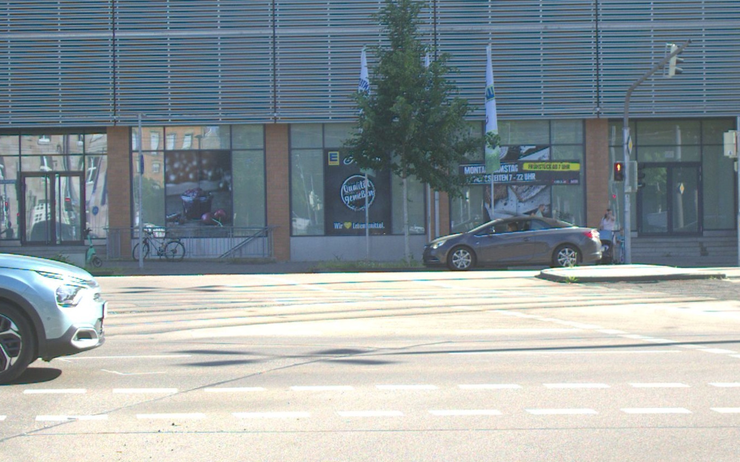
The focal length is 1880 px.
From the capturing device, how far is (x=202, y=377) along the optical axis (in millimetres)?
15808

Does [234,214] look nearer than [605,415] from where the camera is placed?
No

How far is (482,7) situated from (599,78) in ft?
14.9

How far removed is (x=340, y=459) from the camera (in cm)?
1126

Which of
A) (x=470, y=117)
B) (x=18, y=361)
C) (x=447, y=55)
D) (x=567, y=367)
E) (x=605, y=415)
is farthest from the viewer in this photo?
(x=447, y=55)

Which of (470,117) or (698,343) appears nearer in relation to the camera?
(698,343)

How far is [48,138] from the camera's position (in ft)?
215

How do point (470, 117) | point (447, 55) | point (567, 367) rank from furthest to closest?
point (447, 55)
point (470, 117)
point (567, 367)

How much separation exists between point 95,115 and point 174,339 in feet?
141

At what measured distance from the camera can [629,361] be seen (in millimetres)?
17562

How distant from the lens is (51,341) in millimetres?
15425

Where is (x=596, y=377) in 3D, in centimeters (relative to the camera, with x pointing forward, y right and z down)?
(1603, 193, 125)

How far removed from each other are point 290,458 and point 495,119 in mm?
51922

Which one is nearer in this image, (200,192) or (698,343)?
(698,343)

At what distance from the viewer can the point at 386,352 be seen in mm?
18964

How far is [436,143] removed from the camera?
54.0 meters

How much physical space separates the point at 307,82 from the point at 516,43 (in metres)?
7.08

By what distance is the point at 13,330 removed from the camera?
50.2ft

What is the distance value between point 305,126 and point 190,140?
3.92m

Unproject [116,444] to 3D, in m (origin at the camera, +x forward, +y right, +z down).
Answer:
(11.70, -1.58, 1.33)

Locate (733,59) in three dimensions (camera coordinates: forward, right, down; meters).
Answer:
(62.16, 12.01, -5.63)

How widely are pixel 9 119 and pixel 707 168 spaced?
23.9 m

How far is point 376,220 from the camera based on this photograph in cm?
6317
